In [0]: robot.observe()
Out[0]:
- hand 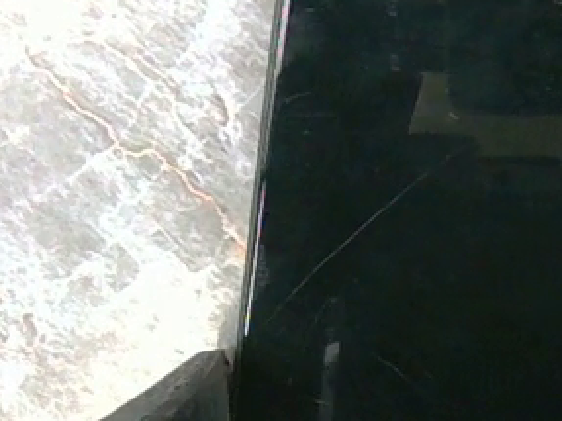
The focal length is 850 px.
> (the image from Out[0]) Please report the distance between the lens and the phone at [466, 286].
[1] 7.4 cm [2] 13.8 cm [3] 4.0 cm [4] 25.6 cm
2
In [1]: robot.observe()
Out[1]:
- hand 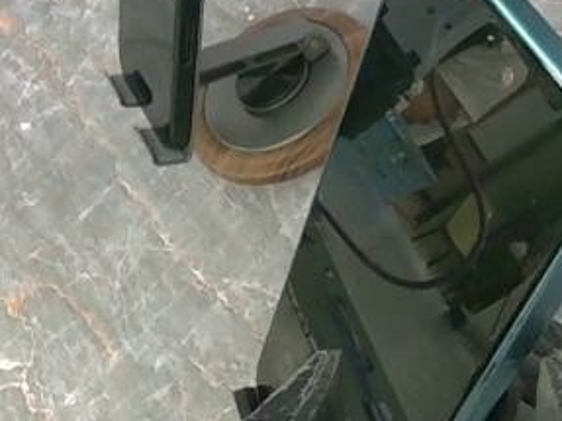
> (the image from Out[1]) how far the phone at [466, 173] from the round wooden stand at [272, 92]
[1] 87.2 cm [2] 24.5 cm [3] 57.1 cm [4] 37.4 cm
2
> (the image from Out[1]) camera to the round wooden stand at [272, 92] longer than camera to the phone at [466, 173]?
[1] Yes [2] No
1
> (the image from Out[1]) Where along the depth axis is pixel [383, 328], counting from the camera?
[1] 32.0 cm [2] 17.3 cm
2
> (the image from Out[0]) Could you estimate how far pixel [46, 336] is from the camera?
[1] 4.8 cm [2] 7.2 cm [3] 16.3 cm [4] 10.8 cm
3
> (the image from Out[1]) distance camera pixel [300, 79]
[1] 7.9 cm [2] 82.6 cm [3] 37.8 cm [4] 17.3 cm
3
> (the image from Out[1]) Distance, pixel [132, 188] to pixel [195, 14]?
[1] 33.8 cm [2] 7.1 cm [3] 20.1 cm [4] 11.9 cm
4
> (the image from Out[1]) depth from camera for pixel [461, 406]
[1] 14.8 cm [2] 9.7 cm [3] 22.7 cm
1
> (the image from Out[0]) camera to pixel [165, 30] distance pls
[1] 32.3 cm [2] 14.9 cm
2
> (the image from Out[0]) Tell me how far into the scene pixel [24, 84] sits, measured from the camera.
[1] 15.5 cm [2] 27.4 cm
1
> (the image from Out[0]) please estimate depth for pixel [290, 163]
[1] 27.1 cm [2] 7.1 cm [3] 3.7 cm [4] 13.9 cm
4
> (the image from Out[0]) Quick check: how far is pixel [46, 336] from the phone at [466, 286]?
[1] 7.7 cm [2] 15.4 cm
1
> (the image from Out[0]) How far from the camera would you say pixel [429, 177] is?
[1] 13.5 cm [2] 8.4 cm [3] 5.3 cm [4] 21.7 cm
1
